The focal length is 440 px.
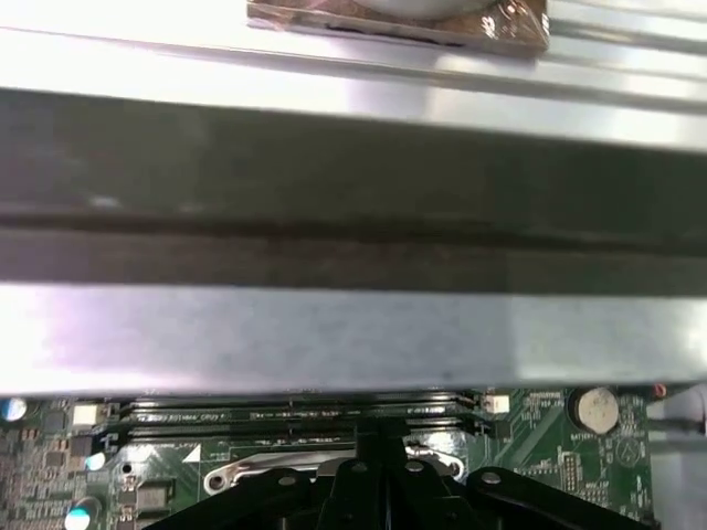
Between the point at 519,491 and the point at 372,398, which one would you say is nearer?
the point at 519,491

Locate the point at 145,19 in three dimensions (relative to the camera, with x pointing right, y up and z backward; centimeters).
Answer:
(-9.7, 11.8, -20.4)

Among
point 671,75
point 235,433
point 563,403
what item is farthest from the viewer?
point 671,75

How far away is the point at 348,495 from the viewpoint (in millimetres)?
98

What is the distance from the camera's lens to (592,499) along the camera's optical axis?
190 mm

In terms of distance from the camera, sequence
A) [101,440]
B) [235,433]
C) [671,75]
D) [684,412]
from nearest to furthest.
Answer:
[101,440] < [235,433] < [684,412] < [671,75]

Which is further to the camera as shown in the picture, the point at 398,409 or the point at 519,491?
the point at 398,409

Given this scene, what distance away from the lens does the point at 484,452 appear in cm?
18.4

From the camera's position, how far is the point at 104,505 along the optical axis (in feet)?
0.511

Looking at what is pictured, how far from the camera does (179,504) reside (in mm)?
160

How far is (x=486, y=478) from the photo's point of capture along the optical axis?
106 mm

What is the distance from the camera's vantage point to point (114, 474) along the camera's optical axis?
0.158 m

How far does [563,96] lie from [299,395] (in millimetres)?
210

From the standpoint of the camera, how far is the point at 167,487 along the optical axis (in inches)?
6.27

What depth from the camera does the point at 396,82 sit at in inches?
8.78

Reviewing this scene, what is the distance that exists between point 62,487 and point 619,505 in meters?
0.226

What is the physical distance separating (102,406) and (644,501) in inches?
9.04

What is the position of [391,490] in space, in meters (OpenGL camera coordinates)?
(0.010, -0.057, -0.112)

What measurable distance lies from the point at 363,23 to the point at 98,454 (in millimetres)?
218

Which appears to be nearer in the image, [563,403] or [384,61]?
[563,403]

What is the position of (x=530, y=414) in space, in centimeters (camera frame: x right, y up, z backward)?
(7.8, -6.3, -18.9)

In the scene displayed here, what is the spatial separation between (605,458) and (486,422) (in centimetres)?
7.0
